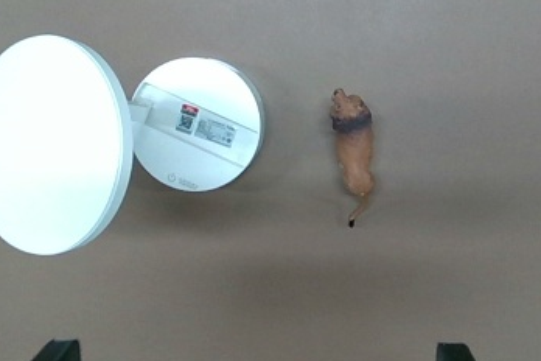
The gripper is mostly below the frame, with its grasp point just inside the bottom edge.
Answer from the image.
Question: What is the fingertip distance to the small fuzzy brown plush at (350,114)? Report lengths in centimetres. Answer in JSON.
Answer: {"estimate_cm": 32.5}

